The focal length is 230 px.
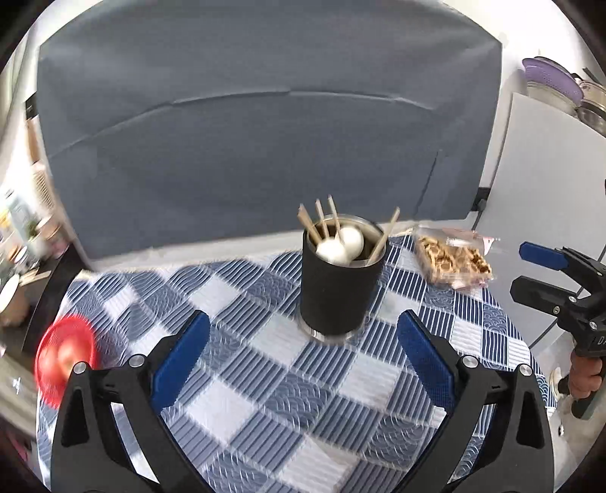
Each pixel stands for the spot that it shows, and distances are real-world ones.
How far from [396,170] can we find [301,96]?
0.881 feet

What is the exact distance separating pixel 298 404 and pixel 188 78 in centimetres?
52.7

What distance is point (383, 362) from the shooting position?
305 millimetres

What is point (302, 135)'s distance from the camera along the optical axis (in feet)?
1.304

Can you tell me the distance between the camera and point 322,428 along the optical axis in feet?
0.756

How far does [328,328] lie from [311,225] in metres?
0.151

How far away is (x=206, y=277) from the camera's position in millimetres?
429

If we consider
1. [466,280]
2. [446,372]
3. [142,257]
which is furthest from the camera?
[142,257]

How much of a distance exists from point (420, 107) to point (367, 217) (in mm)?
296

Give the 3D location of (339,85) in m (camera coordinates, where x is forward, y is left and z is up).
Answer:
(0.346, -0.068, 0.293)

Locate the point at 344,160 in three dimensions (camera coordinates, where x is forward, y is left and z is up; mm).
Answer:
(445, -85, 176)

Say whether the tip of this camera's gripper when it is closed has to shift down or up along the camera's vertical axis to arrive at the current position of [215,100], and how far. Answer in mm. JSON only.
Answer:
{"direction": "up", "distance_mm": 284}

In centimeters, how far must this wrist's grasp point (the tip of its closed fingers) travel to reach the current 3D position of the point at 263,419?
22.2

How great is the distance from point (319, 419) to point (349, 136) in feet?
1.561

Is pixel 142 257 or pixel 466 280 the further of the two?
pixel 142 257

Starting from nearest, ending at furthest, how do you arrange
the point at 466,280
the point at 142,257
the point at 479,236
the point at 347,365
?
the point at 347,365 < the point at 479,236 < the point at 466,280 < the point at 142,257

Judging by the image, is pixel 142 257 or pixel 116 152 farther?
pixel 142 257

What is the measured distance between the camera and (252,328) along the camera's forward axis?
1.149 ft

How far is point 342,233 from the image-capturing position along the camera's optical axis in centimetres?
31.4

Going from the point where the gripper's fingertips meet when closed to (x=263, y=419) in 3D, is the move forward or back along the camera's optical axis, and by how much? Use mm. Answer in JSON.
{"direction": "forward", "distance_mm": 107}

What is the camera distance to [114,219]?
15.86 inches

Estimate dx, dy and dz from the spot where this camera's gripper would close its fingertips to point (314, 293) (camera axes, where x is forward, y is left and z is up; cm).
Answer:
(15.6, -1.6, -2.3)

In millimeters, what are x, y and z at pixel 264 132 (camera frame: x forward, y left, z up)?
(379, 67, 206)

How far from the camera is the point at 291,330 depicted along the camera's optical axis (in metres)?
0.351

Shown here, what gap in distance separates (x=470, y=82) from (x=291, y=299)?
65.9 cm

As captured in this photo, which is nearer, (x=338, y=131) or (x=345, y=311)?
(x=345, y=311)

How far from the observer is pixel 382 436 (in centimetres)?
21.6
